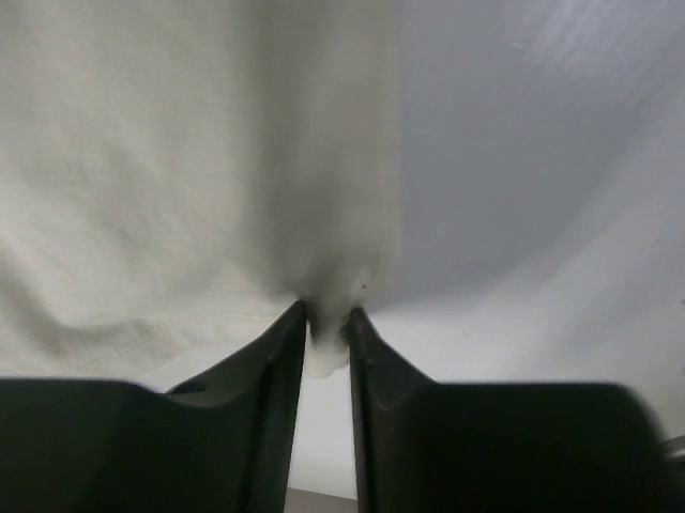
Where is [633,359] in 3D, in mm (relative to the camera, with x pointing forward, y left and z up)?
(148, -104, -35)

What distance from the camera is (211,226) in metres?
0.109

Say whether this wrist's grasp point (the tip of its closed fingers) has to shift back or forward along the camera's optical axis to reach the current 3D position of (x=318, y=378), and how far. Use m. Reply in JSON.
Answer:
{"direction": "forward", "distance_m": 0.037}

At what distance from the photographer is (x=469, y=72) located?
0.076 m

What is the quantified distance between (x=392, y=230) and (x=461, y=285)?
1.29 inches

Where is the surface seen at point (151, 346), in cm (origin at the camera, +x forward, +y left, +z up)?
(15.2, 6.9, -3.1)

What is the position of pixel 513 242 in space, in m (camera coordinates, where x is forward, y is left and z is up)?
(0.109, -0.045, 0.005)

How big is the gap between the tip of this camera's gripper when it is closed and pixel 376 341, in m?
0.048

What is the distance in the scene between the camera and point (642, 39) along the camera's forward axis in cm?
6.9

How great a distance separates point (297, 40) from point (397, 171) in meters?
0.035

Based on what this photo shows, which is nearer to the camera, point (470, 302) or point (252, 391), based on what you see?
point (252, 391)

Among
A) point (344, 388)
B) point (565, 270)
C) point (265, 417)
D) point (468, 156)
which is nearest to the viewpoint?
point (265, 417)

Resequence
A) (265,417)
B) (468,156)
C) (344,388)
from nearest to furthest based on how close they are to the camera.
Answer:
(265,417)
(468,156)
(344,388)

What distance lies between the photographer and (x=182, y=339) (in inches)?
5.95

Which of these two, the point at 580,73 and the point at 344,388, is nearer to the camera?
the point at 580,73

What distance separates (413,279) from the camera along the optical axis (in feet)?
0.414

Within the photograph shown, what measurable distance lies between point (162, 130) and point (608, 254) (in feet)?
0.371

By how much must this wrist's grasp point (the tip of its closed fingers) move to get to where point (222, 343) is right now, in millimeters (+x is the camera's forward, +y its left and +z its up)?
(4, 38, -14)

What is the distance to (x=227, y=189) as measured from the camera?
101 millimetres

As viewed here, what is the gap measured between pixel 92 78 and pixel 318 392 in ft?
0.535

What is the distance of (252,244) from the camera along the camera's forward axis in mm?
114

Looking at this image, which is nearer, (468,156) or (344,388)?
(468,156)

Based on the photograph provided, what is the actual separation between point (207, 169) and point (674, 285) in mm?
128

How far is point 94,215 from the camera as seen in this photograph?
10.7cm

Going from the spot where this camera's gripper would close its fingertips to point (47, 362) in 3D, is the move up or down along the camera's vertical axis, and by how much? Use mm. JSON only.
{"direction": "down", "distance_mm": 20}

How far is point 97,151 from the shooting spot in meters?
0.094

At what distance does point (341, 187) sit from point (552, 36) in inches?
1.98
